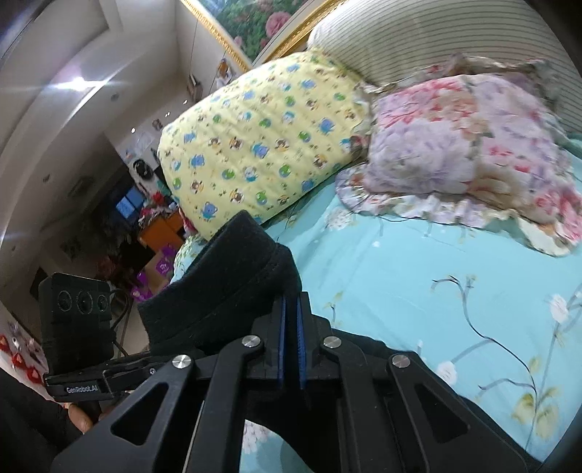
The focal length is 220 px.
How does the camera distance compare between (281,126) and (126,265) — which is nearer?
(281,126)

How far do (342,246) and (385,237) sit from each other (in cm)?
7.6

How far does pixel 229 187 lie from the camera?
17.50 inches

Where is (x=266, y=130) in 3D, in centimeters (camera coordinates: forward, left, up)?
(43.8, 4.8, 23.7)

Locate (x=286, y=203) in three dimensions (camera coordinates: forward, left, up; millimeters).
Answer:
(486, 5, 80)

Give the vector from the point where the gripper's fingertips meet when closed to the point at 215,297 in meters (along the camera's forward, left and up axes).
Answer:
(-0.010, 0.042, 0.004)

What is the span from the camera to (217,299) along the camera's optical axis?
0.119m

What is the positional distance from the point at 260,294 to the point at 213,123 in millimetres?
471

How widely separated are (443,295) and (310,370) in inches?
9.13

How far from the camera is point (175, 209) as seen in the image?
2.384m

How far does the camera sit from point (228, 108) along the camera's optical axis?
0.447 m

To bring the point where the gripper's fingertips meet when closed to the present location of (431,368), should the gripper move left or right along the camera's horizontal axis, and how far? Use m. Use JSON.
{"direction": "right", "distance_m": 0.149}

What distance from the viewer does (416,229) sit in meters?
0.300

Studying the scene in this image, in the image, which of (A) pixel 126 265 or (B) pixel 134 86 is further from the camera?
(A) pixel 126 265

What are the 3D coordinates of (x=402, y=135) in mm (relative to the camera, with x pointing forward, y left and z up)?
(315, -194, 179)

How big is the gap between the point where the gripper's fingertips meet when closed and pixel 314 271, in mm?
248

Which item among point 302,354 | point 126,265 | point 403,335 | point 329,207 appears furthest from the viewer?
point 126,265

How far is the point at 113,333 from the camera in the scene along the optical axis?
0.537 feet

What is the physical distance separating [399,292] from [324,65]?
20.71 inches

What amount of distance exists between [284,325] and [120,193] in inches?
186.48

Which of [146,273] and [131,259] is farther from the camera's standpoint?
[131,259]

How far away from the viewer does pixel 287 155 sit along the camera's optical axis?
0.441 meters

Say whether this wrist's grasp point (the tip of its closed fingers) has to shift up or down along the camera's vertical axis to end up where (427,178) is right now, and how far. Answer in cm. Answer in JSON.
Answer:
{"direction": "up", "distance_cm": 13.3}

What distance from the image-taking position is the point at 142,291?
6.433ft

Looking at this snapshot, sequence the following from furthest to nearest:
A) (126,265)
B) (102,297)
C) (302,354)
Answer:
1. (126,265)
2. (102,297)
3. (302,354)

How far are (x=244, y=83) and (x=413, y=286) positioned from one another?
57.9 cm

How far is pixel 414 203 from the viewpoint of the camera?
0.324 metres
